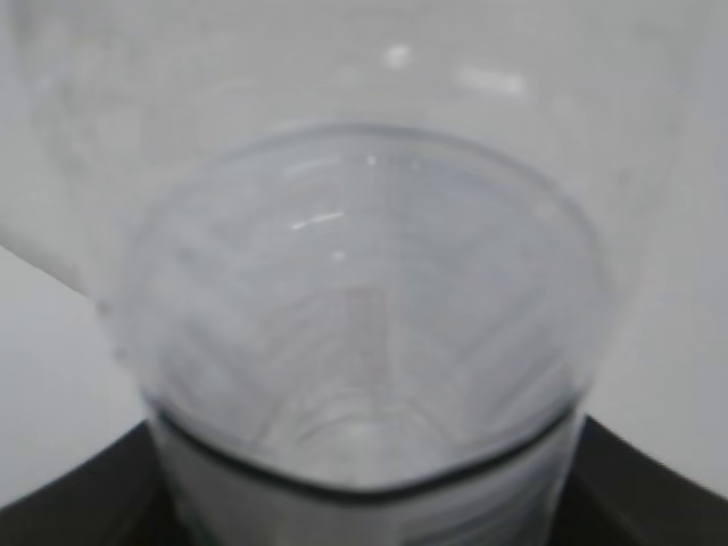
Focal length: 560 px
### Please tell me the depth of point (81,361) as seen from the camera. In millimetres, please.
I'd say 428 mm.

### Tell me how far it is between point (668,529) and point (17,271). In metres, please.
Straight line: 0.558 m.

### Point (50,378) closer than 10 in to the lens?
nope

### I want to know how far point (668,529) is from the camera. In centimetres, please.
Somewhere near 6.0 cm.

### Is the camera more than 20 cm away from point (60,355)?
yep

